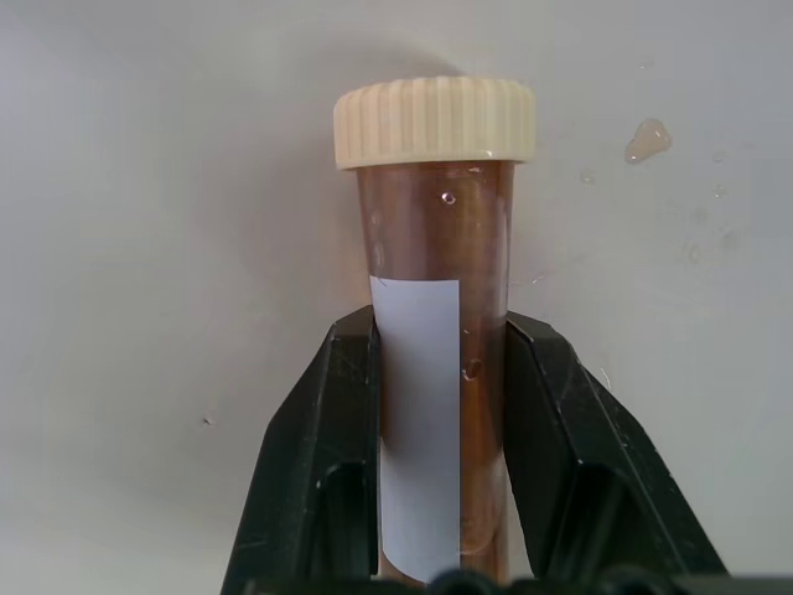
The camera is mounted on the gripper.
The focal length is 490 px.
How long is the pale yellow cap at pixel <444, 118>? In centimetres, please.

3.1 cm end to end.

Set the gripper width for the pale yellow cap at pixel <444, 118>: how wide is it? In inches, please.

My estimate is 0.4 in.

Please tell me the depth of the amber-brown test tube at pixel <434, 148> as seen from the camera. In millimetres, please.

I'd say 68 mm.

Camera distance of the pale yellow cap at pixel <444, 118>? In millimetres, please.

Its depth is about 67 mm.

